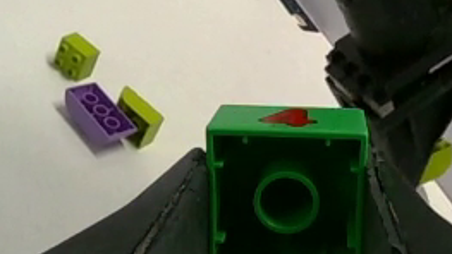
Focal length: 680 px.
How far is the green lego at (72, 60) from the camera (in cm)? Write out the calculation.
Real size ≈ 4.1 cm
Endpoints: (63, 75), (87, 39)
Size in the image = √((87 - 63)² + (75 - 39)²) = 43 px
Depth = focal length · real size / size in the image = 680 · 4.1 / 43 = 64.8 cm
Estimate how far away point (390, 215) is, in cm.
10.6
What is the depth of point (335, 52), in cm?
45.5
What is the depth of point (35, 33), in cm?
65.5
